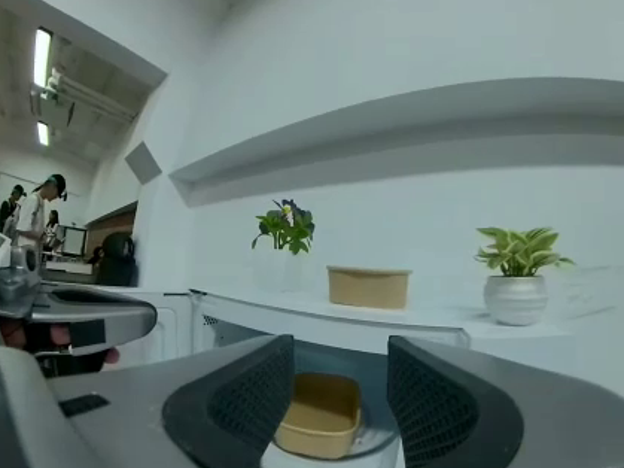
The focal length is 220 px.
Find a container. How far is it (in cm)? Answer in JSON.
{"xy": [359, 288], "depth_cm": 26.4}
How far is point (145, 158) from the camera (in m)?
1.031
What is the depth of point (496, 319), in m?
0.172
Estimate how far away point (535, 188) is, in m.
0.466
